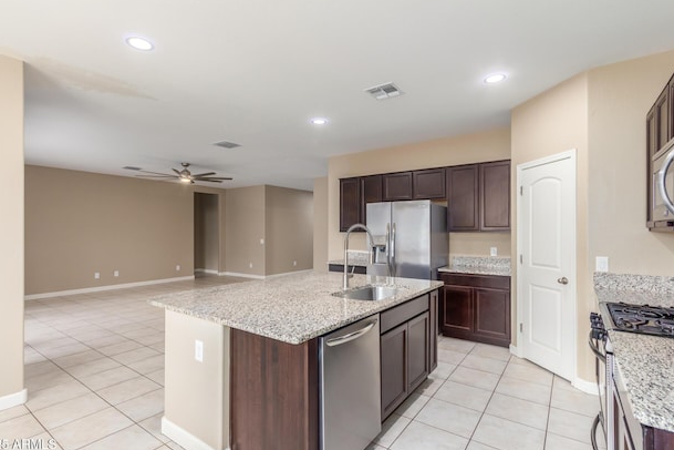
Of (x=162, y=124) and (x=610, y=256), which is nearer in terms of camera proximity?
(x=610, y=256)

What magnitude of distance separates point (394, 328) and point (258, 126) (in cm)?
313

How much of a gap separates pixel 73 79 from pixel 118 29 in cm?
115

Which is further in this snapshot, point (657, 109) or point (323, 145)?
point (323, 145)

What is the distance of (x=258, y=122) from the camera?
4063 millimetres

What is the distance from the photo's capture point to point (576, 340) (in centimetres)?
286

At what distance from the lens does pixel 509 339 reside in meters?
3.73

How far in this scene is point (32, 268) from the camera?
250 inches

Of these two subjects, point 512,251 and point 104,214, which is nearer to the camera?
point 512,251

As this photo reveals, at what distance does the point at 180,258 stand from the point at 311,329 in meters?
8.33

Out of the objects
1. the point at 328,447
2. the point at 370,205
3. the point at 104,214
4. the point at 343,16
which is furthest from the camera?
the point at 104,214

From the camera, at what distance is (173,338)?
6.78 feet

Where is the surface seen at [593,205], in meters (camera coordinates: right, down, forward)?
(2.10, -0.16, 2.74)

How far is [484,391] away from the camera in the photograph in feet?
9.13

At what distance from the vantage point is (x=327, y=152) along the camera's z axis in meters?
5.63

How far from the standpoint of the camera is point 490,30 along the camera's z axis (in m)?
2.24

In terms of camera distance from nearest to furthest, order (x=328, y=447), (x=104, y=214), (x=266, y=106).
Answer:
(x=328, y=447)
(x=266, y=106)
(x=104, y=214)

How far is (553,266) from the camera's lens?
10.1ft

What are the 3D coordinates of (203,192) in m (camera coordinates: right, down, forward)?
(-3.79, -0.92, 9.29)

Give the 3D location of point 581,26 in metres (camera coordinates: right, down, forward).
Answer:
(1.60, -1.30, 2.21)

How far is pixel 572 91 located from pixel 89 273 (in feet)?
29.1

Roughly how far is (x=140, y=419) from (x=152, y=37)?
2.71 meters

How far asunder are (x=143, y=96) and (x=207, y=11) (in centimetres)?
170
